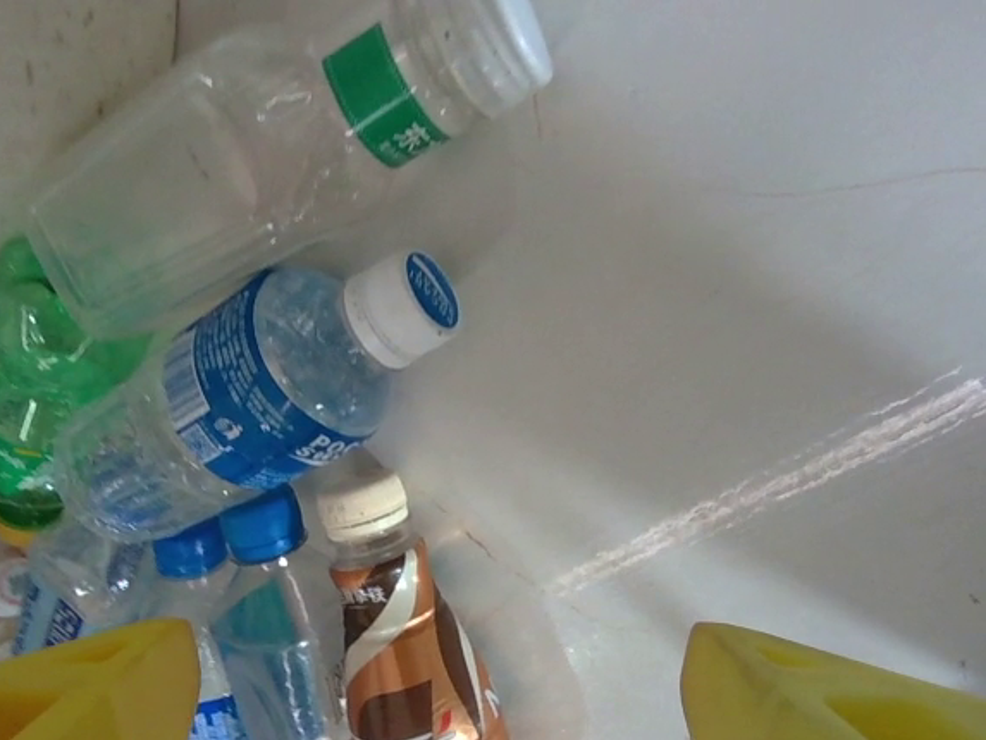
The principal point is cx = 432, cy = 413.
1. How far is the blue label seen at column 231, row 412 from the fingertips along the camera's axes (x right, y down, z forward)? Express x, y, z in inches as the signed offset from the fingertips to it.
(-2.4, -1.3, 4.2)
